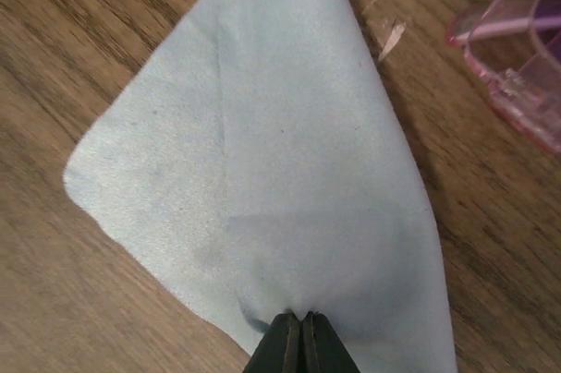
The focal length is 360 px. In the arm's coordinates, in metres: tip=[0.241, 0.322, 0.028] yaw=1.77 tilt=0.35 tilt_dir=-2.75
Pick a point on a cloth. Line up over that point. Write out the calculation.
Cloth: pixel (250, 168)
Where the gripper would land: (299, 335)
Error right in the image ≈ -0.016 m
Error up in the image ≈ 0.044 m
Image right, in the arm's axes = (cos(yaw), sin(yaw)) = (cos(1.77), sin(1.77)) = (-0.198, 0.980)
Image up, in the arm's axes = (-sin(yaw), cos(yaw)) = (-0.980, -0.198)
Move = error right × image right + error up × image up = -0.016 × (-0.198, 0.980) + 0.044 × (-0.980, -0.198) = (-0.040, -0.024) m
New position = tip + move = (0.241, 0.322) + (-0.040, -0.024) = (0.201, 0.298) m
Distance to move = √((-0.040)² + (-0.024)²) = 0.047 m
Lined up to begin with (within 0.02 m)? 0.047 ≥ 0.02, so no
